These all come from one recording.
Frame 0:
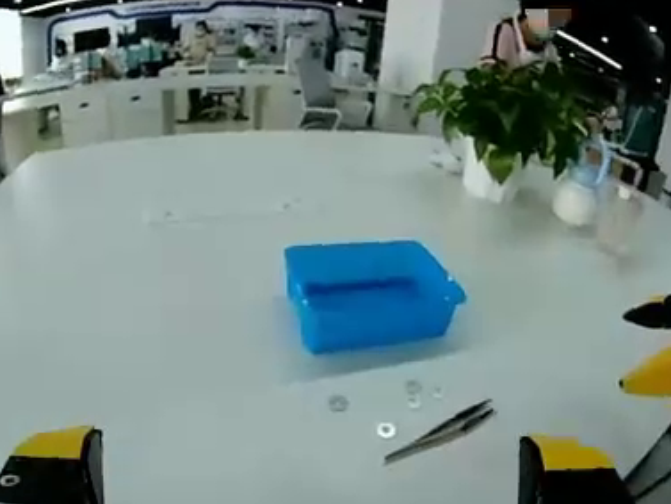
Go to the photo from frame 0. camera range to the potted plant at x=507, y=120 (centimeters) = 60
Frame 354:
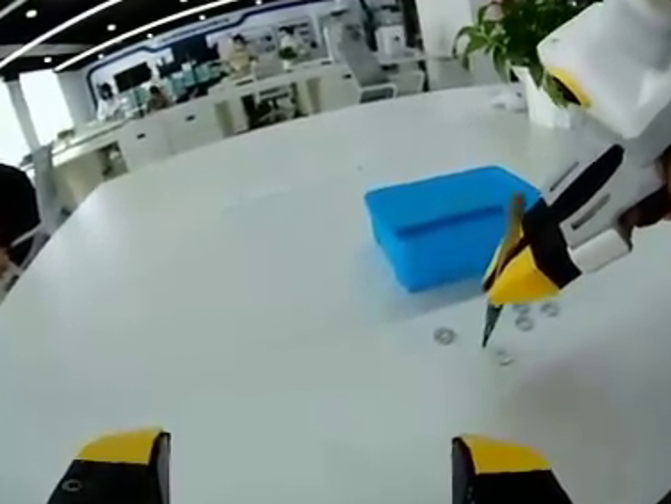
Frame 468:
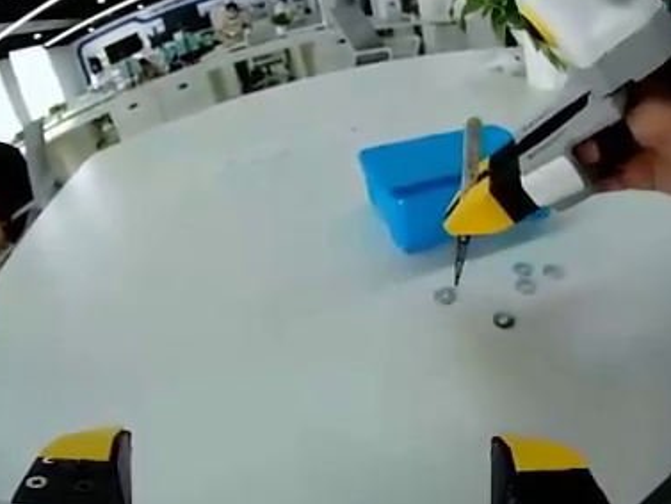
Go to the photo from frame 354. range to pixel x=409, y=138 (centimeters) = 72
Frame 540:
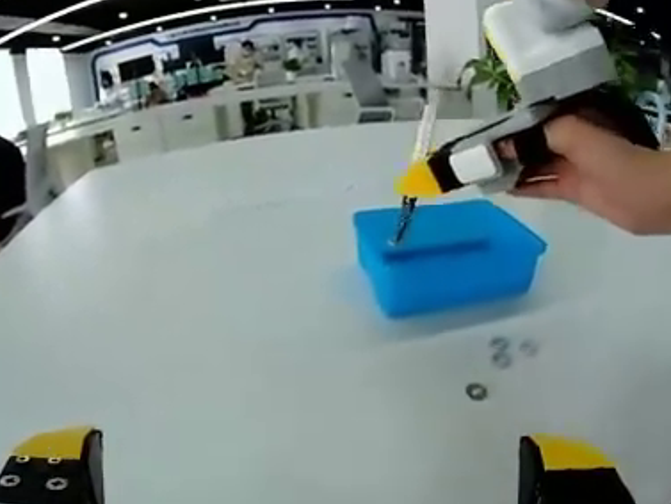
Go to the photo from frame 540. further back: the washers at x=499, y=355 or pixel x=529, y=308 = pixel x=529, y=308
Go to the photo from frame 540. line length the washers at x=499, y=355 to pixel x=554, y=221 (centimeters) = 30
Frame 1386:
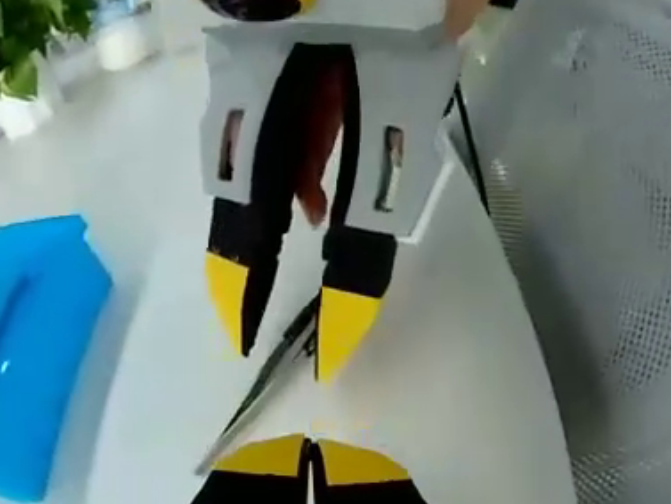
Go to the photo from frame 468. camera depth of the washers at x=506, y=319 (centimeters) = 25
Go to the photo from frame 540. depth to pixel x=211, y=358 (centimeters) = 29
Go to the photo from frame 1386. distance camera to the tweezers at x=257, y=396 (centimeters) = 16
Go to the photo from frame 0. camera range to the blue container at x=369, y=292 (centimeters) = 44
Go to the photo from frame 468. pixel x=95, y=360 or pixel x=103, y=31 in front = pixel x=95, y=360
